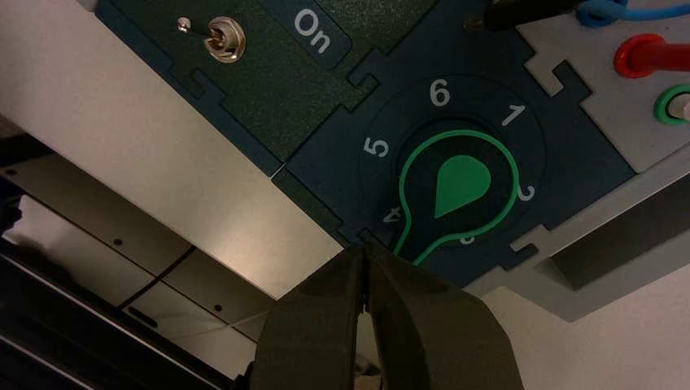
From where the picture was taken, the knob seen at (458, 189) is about 5 in away.
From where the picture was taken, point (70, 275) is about 17 in away.
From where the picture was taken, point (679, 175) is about 5 in away.
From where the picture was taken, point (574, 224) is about 6 in away.
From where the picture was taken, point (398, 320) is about 3 in away.
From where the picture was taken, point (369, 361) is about 12 in away.
